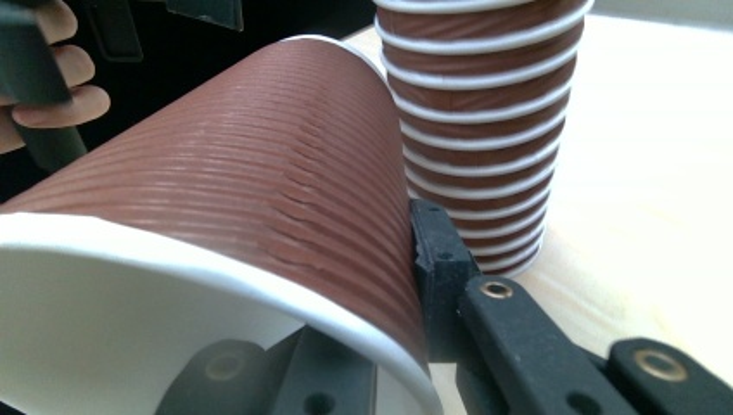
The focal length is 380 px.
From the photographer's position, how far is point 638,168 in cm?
27.0

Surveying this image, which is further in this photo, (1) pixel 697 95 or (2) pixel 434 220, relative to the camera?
(1) pixel 697 95

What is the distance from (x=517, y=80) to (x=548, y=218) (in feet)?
0.47

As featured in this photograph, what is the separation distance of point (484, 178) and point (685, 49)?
35.8cm

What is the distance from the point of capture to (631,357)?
0.186ft

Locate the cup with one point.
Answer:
(260, 199)

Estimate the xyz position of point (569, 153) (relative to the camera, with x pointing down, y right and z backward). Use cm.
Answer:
(-4.3, 16.1, -29.6)

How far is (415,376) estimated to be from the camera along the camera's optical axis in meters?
0.06

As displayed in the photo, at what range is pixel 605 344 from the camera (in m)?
0.19

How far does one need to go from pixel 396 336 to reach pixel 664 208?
0.26m

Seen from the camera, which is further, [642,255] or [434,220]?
[642,255]

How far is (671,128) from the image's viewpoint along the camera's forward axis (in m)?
0.29

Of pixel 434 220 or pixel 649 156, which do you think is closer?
pixel 434 220

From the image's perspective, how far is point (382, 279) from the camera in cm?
6.7

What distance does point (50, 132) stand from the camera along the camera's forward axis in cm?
18.3

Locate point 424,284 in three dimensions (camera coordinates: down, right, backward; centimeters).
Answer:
(1.6, 1.2, -7.9)

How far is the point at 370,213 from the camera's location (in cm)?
7.7

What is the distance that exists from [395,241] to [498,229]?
13.2cm
